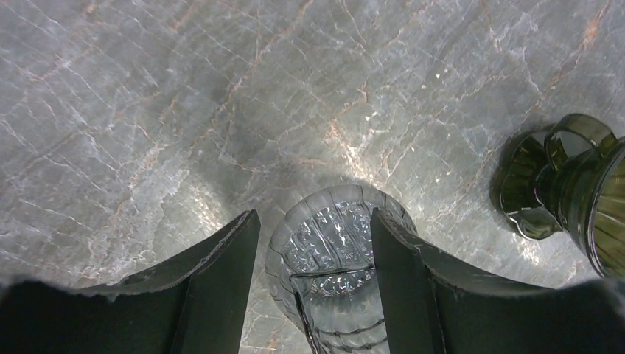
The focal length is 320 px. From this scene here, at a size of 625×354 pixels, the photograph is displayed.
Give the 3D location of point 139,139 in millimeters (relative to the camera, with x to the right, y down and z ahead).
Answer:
(-111, -24, 198)

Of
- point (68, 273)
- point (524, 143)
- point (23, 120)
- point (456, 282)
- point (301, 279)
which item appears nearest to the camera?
point (456, 282)

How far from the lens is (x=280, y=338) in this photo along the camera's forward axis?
24.6cm

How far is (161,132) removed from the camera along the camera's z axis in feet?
0.655

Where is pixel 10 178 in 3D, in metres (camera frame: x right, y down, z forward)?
(-0.183, 0.000, 0.188)

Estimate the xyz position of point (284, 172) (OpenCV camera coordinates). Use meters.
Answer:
(-0.023, -0.004, 0.221)

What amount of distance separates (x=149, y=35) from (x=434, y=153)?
0.678 ft

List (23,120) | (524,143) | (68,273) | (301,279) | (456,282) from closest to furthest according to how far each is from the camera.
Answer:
(456,282) < (301,279) < (23,120) < (68,273) < (524,143)

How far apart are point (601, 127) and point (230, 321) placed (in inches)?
8.48

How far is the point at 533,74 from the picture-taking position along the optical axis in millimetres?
245

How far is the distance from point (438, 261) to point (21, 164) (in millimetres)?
234

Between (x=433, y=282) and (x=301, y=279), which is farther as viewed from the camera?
(x=301, y=279)

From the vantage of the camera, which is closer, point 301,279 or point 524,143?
point 301,279

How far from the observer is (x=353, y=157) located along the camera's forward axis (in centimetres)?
22.9

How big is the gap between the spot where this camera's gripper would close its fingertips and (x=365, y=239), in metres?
0.037

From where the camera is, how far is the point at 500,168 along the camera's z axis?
0.840ft

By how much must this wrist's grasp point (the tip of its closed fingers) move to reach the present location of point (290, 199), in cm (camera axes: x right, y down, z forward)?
(-1.7, -0.3, 7.6)

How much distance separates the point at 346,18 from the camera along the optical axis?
0.209m

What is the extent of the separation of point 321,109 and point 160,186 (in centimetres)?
11.8

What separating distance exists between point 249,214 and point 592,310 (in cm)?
11.9

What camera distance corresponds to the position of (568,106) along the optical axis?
25.7 centimetres

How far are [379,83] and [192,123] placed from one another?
0.419 ft

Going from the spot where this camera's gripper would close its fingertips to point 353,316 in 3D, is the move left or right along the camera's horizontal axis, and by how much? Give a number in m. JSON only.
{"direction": "right", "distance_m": 0.021}

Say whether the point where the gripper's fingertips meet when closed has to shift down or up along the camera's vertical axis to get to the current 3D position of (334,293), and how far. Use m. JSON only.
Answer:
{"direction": "down", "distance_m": 0.041}

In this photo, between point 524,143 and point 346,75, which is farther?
point 524,143

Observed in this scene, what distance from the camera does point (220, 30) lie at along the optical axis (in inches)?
7.68

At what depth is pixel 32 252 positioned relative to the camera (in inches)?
7.80
